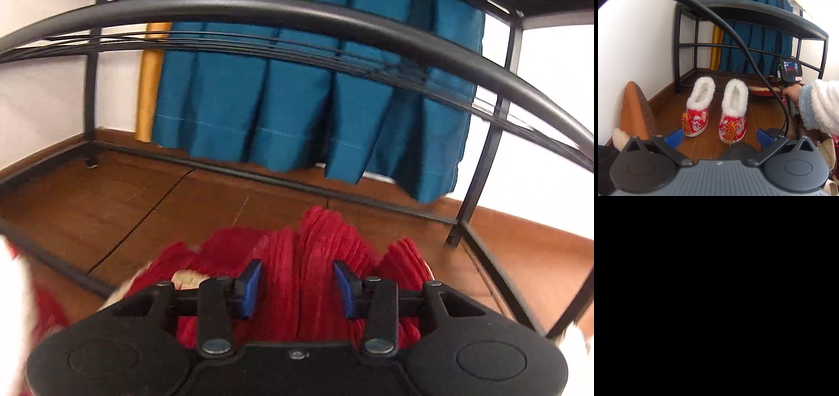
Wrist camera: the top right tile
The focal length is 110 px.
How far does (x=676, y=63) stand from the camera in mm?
476

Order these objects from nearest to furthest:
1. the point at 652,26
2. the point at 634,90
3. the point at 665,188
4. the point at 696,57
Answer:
the point at 665,188, the point at 634,90, the point at 652,26, the point at 696,57

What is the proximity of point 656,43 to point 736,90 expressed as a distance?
13.88 inches

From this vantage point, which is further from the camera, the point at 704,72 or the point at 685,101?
the point at 704,72

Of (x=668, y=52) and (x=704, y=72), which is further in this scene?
(x=704, y=72)

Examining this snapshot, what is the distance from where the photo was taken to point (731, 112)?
32.0 cm

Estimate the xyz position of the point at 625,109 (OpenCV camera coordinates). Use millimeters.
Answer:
(-214, 16, 189)

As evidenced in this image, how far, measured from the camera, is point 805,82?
80.8 cm

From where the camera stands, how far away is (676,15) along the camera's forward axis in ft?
1.179

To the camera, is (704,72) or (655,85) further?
(704,72)

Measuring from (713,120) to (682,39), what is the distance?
459mm

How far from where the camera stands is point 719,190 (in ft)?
0.126

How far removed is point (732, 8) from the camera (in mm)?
351

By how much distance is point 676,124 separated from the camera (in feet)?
1.176

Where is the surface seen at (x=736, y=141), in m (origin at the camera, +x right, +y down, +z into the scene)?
(0.047, 0.106, 0.288)

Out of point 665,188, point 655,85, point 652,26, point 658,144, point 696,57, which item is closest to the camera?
point 665,188

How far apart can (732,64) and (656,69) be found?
51.8 centimetres

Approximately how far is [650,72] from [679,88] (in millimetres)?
217

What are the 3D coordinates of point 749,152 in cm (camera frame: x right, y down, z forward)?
(7.8, 12.7, 25.6)

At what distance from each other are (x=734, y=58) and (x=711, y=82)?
15.84 inches

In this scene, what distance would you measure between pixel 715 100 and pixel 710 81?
0.125 m

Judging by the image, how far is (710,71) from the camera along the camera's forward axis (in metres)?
0.793

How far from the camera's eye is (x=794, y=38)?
618 millimetres
